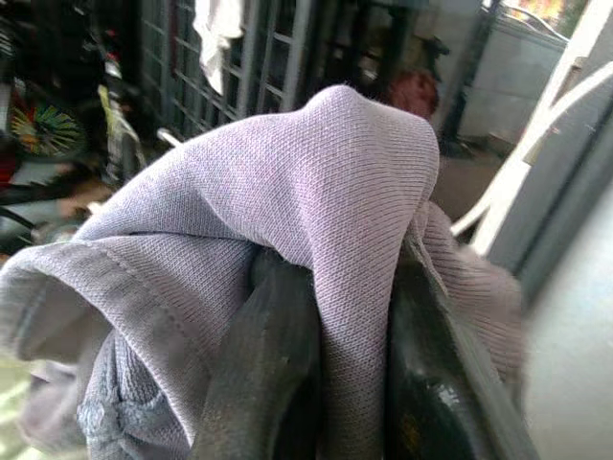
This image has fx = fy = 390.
The point at [606, 137] has a depth from the camera of 44.7cm.
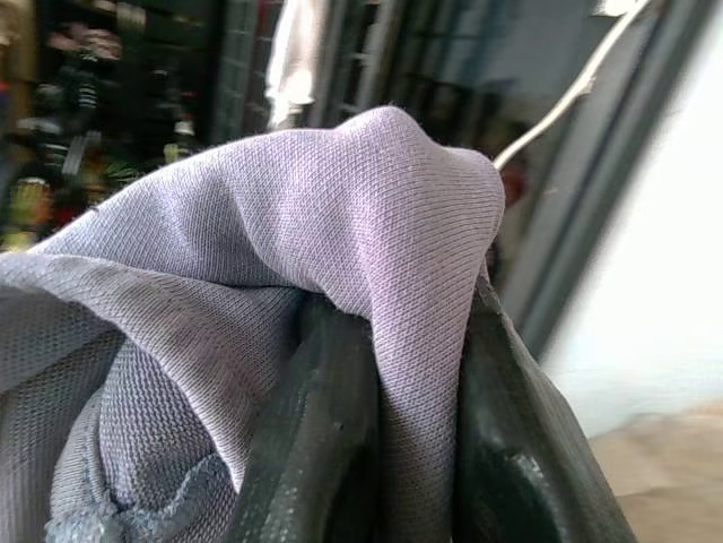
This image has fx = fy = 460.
The point at [173, 350] has a depth from the camera of 7.1cm.
